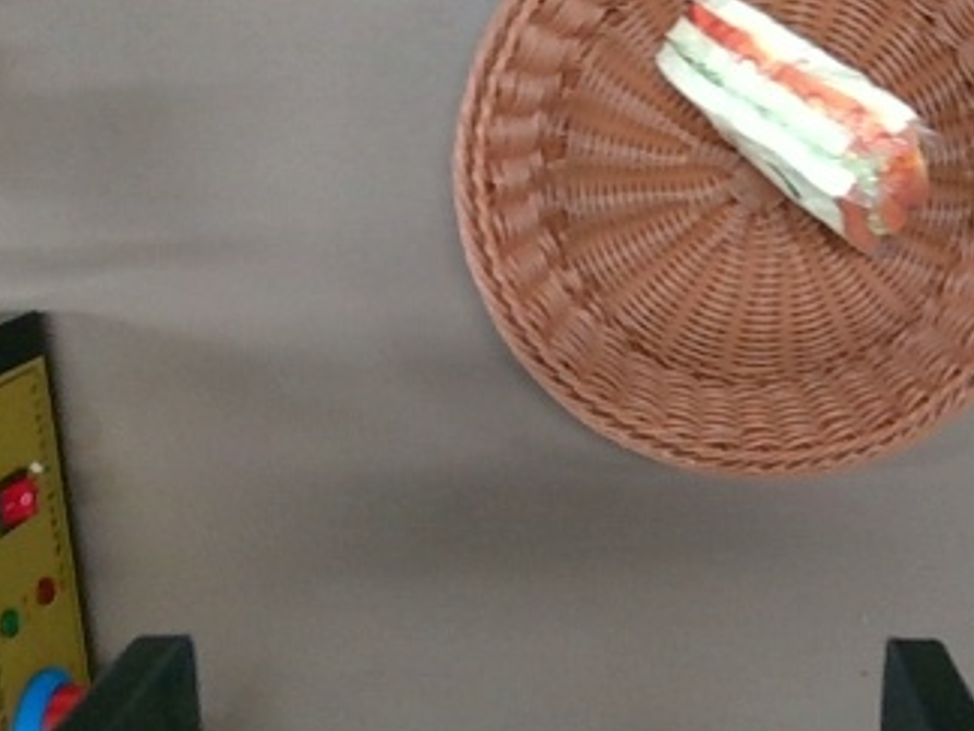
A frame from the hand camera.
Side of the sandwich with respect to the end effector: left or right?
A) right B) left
A
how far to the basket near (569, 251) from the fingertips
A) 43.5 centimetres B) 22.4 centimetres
A
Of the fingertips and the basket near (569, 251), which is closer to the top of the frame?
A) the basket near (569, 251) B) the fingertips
A
